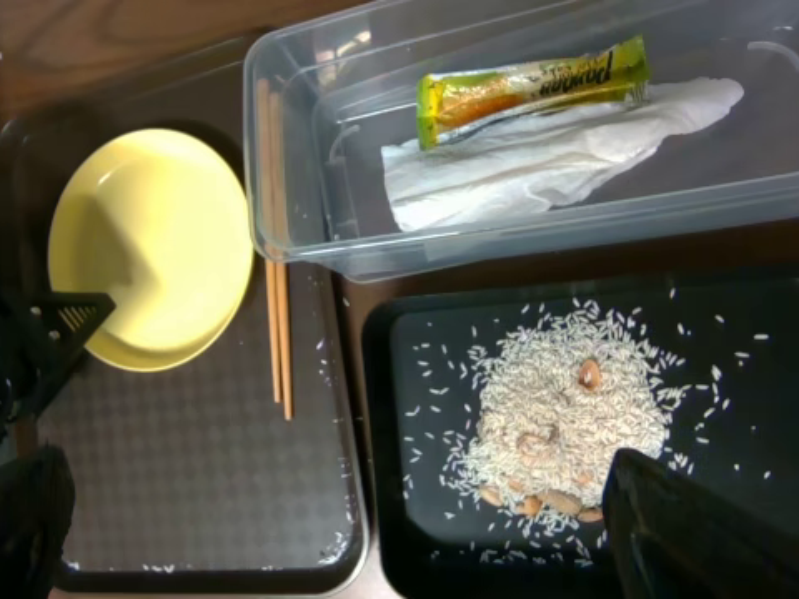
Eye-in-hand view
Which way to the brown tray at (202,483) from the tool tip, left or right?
left
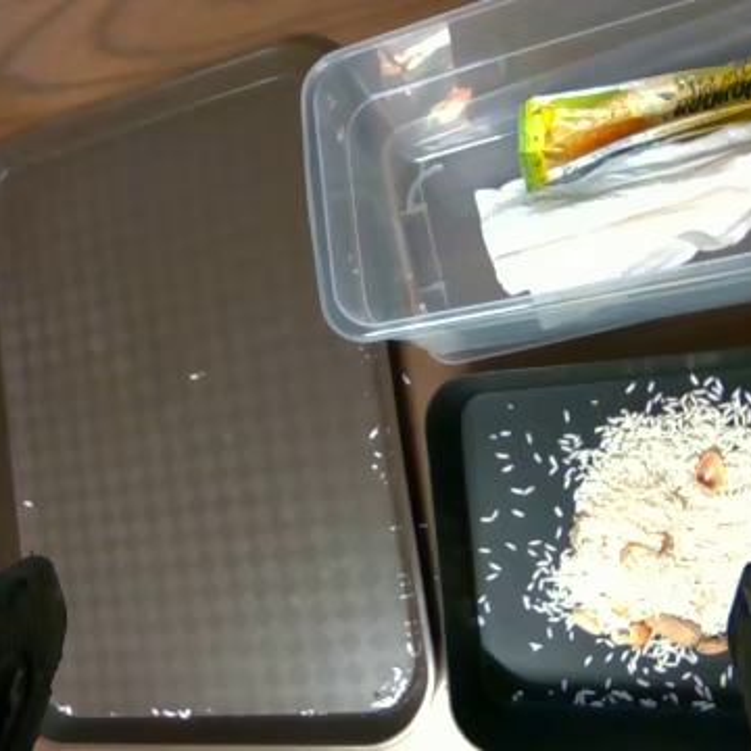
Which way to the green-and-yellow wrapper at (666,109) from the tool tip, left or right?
right
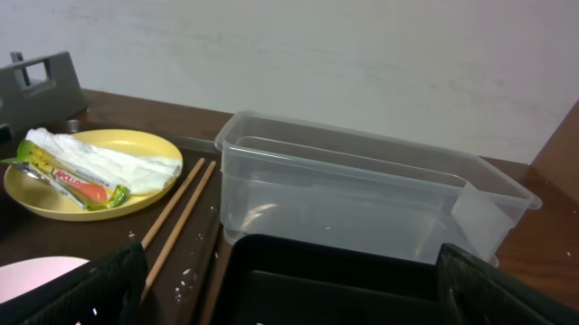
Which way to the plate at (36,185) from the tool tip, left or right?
left
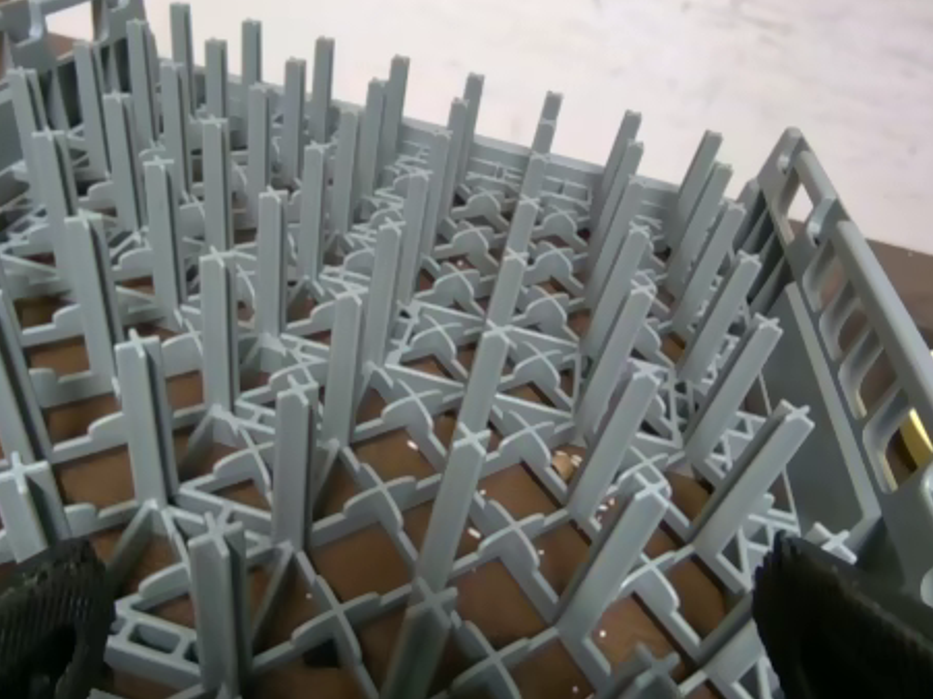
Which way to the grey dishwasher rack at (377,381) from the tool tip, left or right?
left
